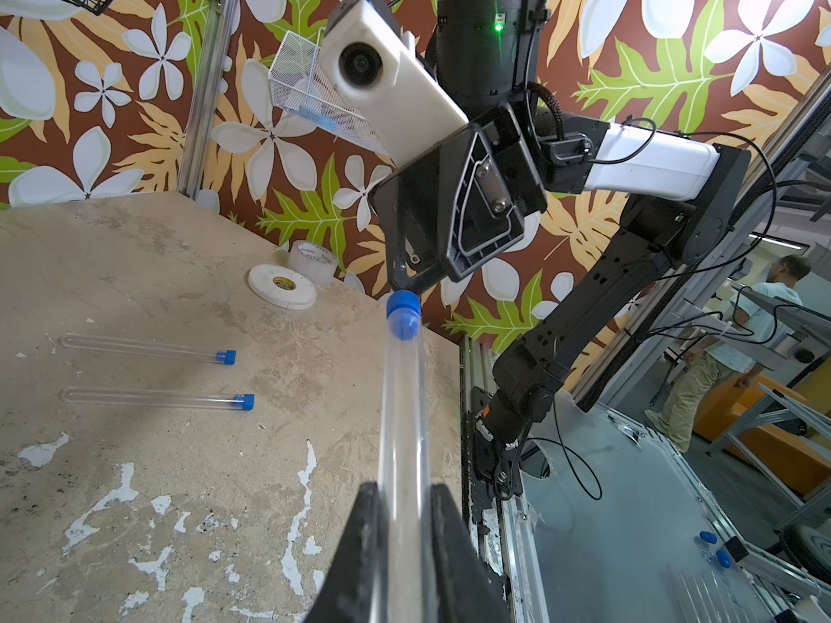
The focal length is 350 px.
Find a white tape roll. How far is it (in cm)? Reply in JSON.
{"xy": [312, 260], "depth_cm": 68.5}
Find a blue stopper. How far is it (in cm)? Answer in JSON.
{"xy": [243, 401], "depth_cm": 38.5}
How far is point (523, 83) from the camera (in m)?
0.25
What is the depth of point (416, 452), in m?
0.09
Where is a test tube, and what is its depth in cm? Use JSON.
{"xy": [88, 342], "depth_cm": 36.7}
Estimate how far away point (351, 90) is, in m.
0.18
